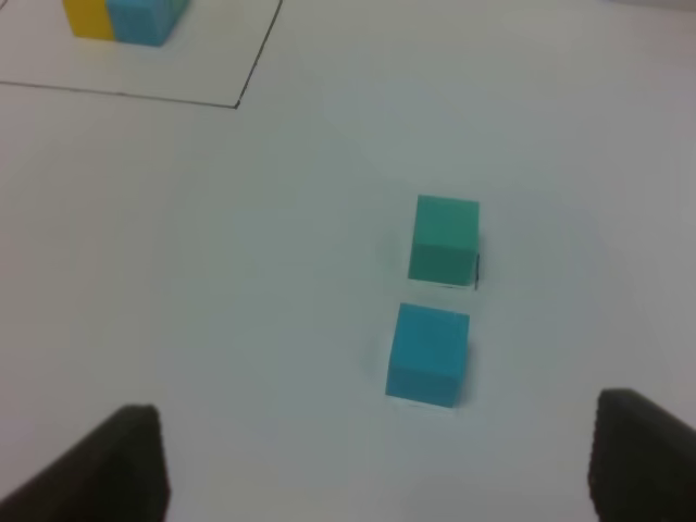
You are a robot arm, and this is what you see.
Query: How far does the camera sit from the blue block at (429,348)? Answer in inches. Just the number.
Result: 14.2
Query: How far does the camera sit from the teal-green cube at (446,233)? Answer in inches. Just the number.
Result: 16.2
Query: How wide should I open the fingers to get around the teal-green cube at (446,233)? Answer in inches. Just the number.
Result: 1.6
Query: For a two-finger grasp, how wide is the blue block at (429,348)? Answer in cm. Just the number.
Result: 4.0
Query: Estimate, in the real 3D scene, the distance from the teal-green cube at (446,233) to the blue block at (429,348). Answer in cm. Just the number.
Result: 8.5
